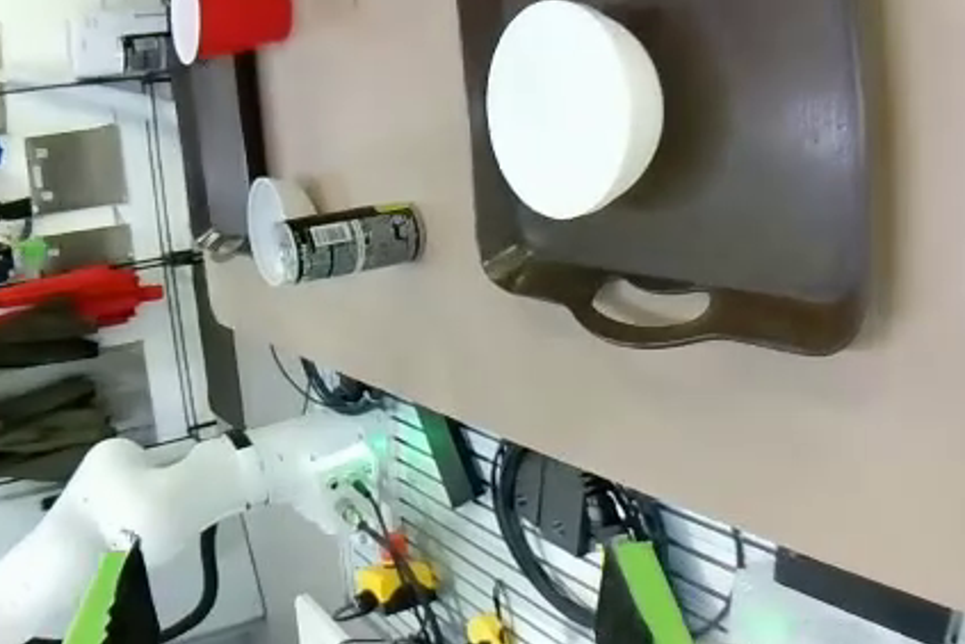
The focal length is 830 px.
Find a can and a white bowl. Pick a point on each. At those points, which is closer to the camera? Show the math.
Can: pixel (336, 245), depth ≈ 62.7 cm
White bowl: pixel (573, 92), depth ≈ 39.1 cm
Compare the depths: 39.1 < 62.7
Closer: white bowl
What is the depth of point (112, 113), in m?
4.166
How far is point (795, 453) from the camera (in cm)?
37.7
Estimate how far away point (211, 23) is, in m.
0.748
